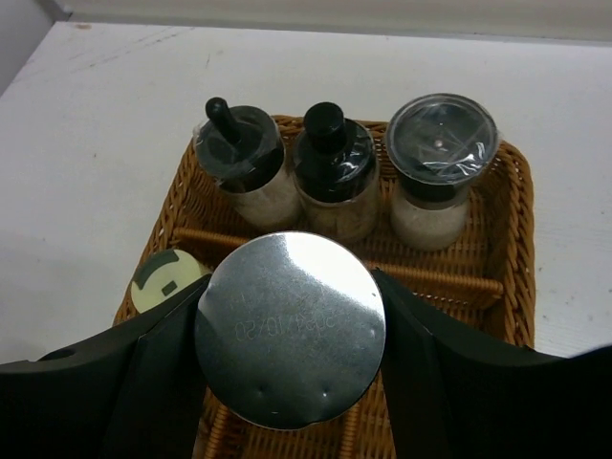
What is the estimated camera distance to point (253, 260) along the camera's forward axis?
0.118 metres

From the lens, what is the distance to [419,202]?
9.91 inches

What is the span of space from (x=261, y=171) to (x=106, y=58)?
16.10 inches

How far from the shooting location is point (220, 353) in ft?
0.358

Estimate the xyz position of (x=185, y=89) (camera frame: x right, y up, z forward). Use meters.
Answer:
(-0.153, 0.180, 0.470)

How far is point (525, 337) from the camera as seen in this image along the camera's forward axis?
0.237m

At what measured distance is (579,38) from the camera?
0.414 m

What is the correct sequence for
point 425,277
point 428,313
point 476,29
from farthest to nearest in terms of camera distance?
point 476,29 > point 425,277 > point 428,313

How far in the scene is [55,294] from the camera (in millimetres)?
377

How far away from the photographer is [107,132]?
460 millimetres

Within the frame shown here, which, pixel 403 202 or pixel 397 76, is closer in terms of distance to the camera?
pixel 403 202

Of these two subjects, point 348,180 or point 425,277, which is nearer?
point 348,180

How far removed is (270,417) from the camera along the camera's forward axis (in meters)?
0.103

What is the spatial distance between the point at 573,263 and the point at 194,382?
0.326 meters

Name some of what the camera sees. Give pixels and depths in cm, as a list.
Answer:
- silver-capped bottle (291, 327): 11.0 cm
- yellow-capped bottle (167, 279): 23.5 cm

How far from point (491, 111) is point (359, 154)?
8.72 inches

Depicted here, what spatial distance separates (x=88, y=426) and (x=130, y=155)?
0.432 m

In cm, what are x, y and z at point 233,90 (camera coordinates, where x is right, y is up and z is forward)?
(-9.0, 17.3, 45.6)
